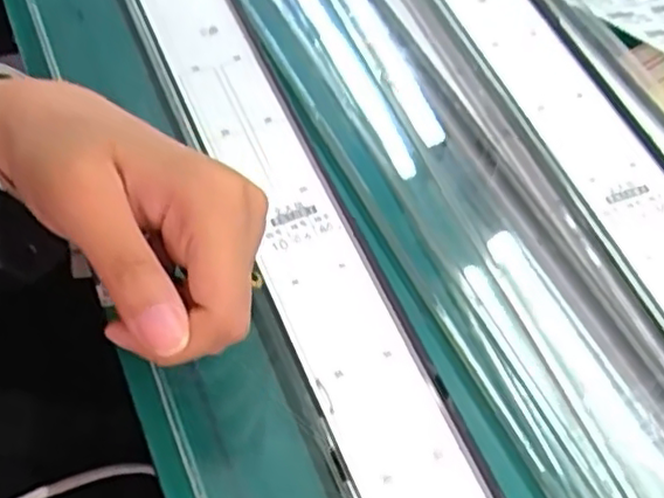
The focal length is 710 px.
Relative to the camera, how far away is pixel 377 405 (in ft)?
1.010

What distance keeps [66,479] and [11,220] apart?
15.7cm

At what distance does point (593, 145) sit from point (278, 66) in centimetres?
17.8

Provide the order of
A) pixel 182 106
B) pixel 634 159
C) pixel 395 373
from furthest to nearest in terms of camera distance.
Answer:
pixel 182 106
pixel 634 159
pixel 395 373

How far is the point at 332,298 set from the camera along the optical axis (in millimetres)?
335

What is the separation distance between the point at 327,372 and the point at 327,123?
0.454 ft

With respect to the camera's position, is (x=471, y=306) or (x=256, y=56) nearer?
(x=471, y=306)

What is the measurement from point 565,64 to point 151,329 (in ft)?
0.888

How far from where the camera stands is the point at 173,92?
1.288ft

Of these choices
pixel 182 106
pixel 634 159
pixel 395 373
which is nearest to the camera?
pixel 395 373

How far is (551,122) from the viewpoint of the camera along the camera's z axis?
14.82 inches

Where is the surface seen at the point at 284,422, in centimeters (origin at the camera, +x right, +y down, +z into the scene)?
(-2.0, 7.5, 30.7)

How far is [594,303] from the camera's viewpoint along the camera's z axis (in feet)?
1.056

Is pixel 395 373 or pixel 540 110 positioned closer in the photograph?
pixel 395 373

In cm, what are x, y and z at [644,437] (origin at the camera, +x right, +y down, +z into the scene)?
(13.5, 8.2, 29.6)

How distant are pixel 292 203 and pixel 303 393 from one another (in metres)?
0.100

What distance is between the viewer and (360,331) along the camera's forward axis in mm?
324

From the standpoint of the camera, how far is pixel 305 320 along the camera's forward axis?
0.326 metres

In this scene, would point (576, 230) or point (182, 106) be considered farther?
point (182, 106)

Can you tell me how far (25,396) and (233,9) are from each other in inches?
9.58

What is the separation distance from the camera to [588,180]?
346 mm

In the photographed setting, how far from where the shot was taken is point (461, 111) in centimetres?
37.7

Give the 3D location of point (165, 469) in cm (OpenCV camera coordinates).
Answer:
(-6.6, 8.9, 29.1)
